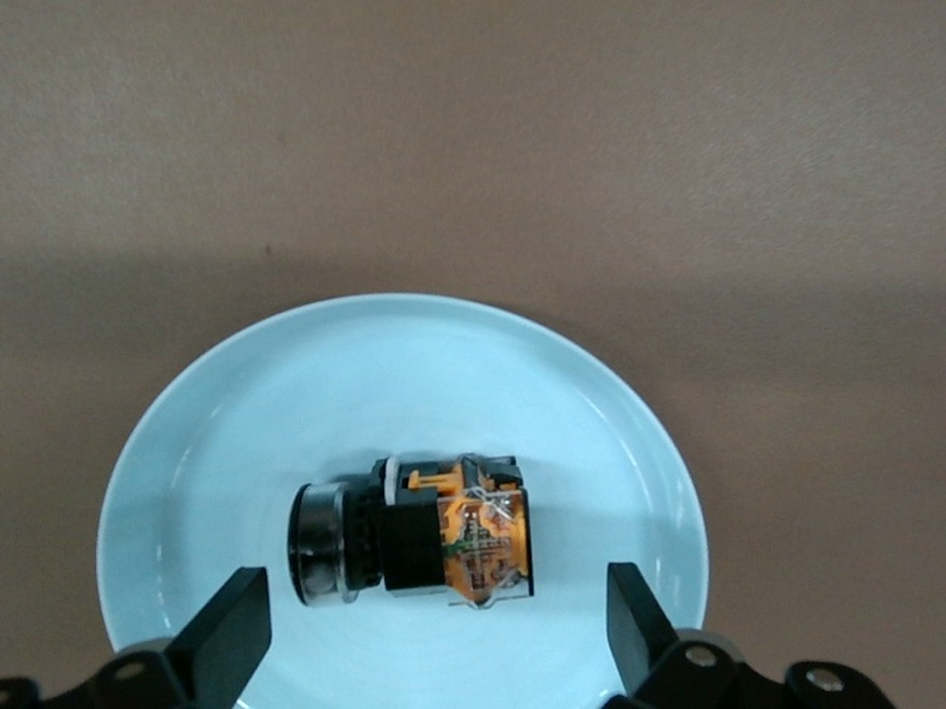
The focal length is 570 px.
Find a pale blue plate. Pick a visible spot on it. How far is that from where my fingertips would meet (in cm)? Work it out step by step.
Where the fingertips would meet: pixel (441, 577), depth ≈ 16.4 cm
Pale blue plate: pixel (330, 387), depth ≈ 17.8 cm
Forward = object depth - fingertip depth = 17.8 - 16.4 = 1.4 cm
Right of the fingertips ≈ -3.5 cm
Down from the fingertips ≈ -5.4 cm
Distance = sqrt(forward^2 + right^2 + down^2) = sqrt(1.4^2 + (-3.5)^2 + (-5.4)^2) = 6.6 cm
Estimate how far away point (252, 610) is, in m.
0.139
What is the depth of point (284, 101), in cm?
16.5
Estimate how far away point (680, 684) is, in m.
0.097
